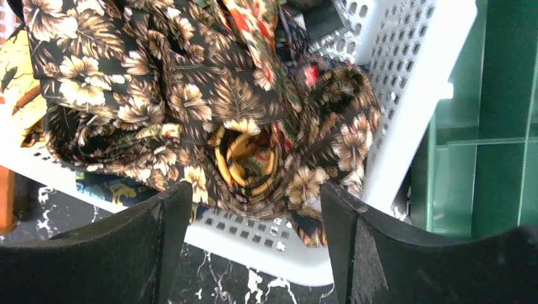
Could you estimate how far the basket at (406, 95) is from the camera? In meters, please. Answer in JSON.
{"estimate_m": 0.163}
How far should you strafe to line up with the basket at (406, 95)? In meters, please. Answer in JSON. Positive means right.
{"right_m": 0.090}
